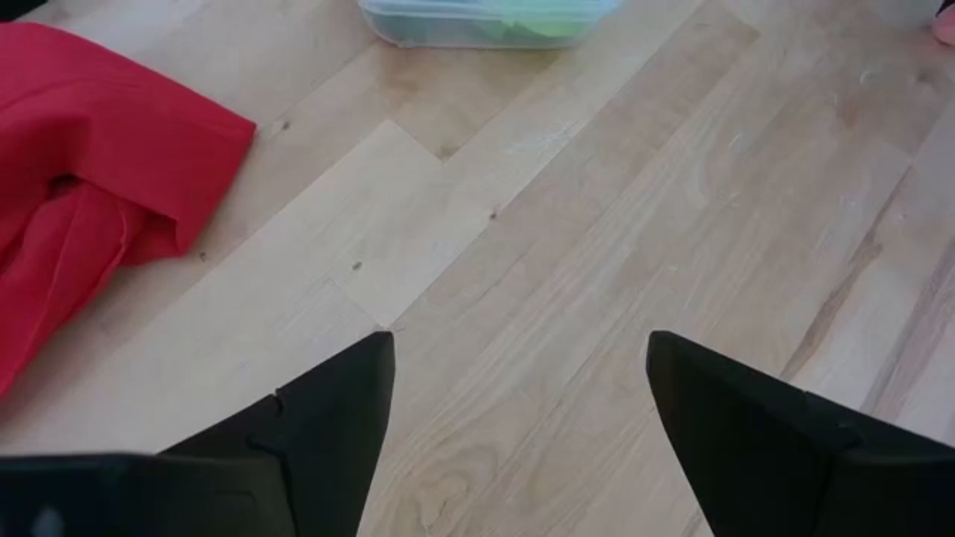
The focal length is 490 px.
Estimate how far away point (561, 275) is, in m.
0.284
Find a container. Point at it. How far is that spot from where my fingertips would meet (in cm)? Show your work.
Where the fingertips would meet: at (525, 357), depth ~ 11.0 cm
Container: at (525, 30), depth ~ 30.3 cm
Ahead = object depth - fingertip depth = 30.3 - 11.0 = 19.3 cm
Right of the fingertips ~ 1.8 cm
Down from the fingertips ~ -17.2 cm
Straight-line distance = sqrt(ahead**2 + right**2 + down**2) = sqrt(19.3**2 + 1.8**2 + (-17.2)**2) = 25.9 cm
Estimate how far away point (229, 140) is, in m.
0.273
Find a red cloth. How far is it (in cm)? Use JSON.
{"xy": [108, 127], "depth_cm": 22.7}
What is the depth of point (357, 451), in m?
0.083
